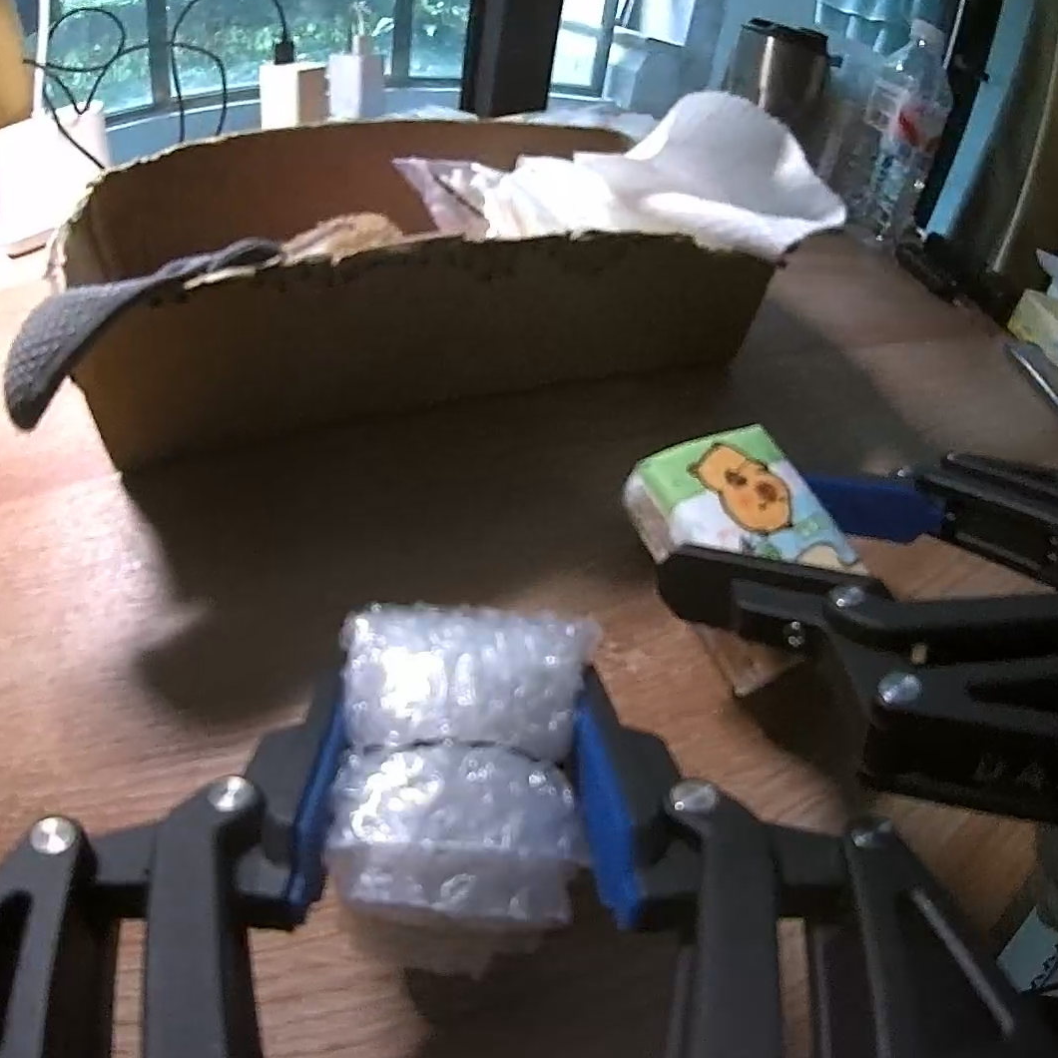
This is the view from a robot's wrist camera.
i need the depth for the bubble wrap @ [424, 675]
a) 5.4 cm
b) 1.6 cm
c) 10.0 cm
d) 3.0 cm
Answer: c) 10.0 cm
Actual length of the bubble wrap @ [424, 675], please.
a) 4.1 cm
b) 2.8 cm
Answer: a) 4.1 cm
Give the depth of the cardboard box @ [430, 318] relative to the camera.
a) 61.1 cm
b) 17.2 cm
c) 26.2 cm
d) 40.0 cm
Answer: b) 17.2 cm
